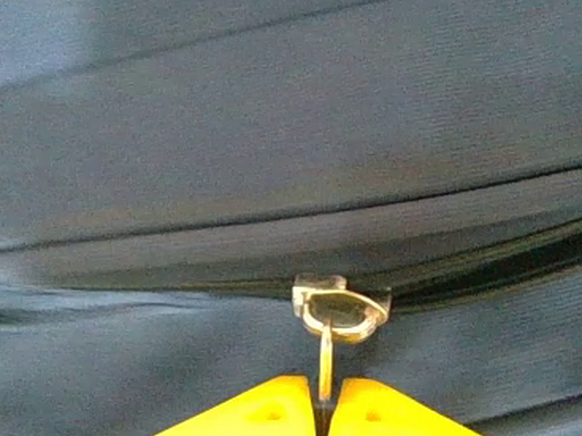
- How far off is pixel x=346, y=414 from whoever took this picture?
- Around 0.079 metres.
- From the viewpoint of this shot, is pixel x=321, y=176 under 0.19 metres away? Reply YES or NO.
- YES.
- depth of pixel x=61, y=48
- Around 0.085 metres.
- Tell me the distance from the camera to pixel x=525, y=145.
- Around 0.082 metres.
- what is distance of pixel x=265, y=221 to the camera
- Around 0.089 metres.
